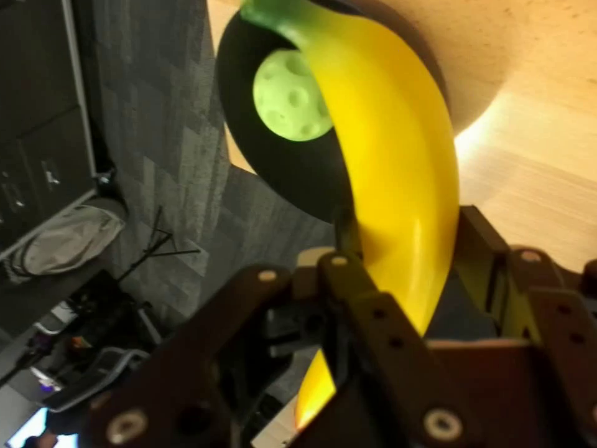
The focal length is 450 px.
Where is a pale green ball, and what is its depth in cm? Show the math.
Pixel: (290, 99)
Opposite edges: (269, 54), (304, 141)
Size in pixels = √((304 - 269)² + (141 - 54)²) = 94 px
Physical size ≈ 6.4 cm
Depth = focal length × physical size / size in pixels = 450 × 6.4 / 94 = 30.6 cm
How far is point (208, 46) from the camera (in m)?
1.58
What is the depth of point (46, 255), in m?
2.38
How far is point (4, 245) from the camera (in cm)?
195.8
